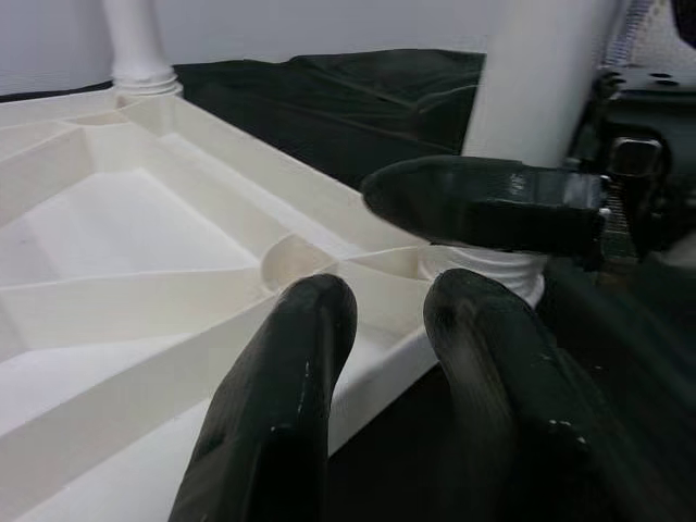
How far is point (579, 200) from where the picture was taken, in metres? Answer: Looks like 0.130 m.
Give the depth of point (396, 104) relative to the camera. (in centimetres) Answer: I'd say 50.5 cm.
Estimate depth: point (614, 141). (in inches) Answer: 5.4 in, roughly.
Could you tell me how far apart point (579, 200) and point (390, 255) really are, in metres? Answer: Close to 0.080 m.
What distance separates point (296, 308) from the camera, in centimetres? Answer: 7.7 cm or so.
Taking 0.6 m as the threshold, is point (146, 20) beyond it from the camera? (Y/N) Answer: N
